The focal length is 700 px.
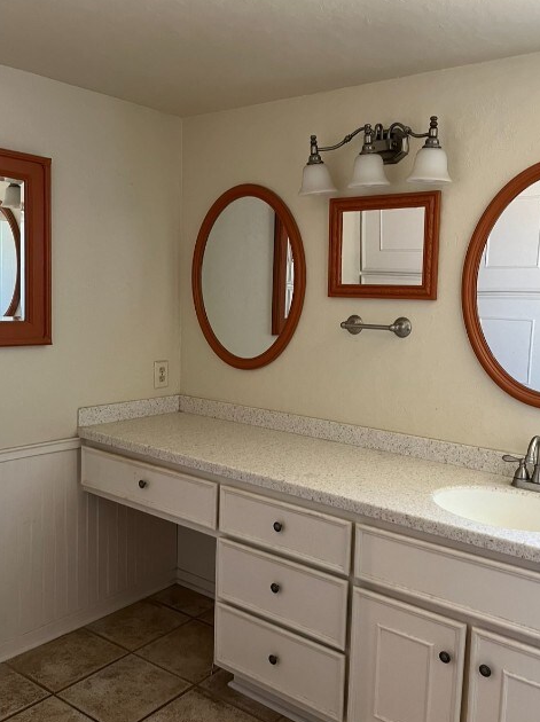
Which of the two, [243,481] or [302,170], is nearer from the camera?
[243,481]

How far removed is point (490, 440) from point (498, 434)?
3 centimetres

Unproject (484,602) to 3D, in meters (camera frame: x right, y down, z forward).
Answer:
(0.52, 0.59, 1.69)

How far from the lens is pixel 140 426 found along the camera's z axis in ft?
8.97

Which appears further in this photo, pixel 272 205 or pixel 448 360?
pixel 272 205

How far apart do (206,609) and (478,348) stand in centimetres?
161

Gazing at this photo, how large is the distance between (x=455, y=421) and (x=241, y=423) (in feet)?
3.03

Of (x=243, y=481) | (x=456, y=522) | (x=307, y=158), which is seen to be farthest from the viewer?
(x=307, y=158)

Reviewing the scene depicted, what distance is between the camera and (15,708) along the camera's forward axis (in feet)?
7.33

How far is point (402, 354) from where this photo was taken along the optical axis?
2373mm

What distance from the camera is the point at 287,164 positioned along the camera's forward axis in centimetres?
264

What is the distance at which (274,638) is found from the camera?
84.0 inches

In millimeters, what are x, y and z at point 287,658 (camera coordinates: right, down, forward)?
(52, 900, 2107)

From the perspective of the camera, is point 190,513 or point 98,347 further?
point 98,347

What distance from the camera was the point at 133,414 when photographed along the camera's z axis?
2890 mm

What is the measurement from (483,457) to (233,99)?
1.59 metres

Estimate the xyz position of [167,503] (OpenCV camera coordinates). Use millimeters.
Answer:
(-348, 487, 2392)

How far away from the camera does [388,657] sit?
1.88 m

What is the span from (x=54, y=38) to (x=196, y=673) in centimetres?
211

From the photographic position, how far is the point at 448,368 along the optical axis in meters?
2.27

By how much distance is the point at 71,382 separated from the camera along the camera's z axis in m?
2.68

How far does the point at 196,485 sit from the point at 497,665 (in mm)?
1055

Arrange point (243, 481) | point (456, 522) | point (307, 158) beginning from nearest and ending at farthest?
point (456, 522) → point (243, 481) → point (307, 158)
